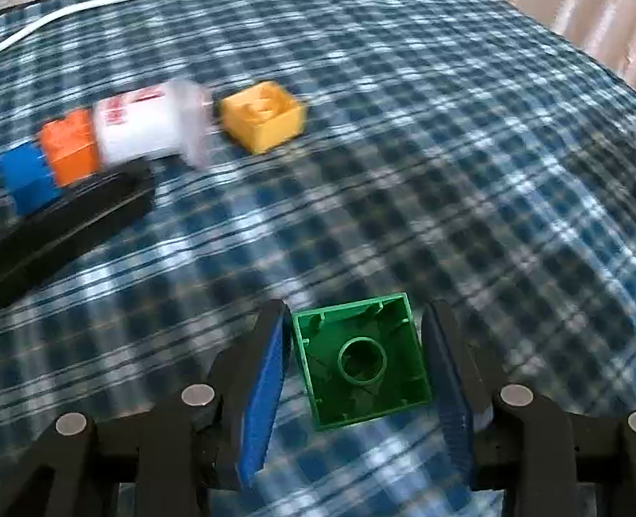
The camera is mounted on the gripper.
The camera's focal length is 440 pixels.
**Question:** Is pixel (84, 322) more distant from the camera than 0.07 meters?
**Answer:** yes

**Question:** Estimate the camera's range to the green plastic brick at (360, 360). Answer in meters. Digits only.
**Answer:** 0.116

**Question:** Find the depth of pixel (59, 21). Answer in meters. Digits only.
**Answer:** 0.299

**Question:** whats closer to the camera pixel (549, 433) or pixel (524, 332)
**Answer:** pixel (549, 433)

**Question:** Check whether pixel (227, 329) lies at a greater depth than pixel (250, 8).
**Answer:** no

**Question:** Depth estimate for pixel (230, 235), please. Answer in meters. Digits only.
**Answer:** 0.193

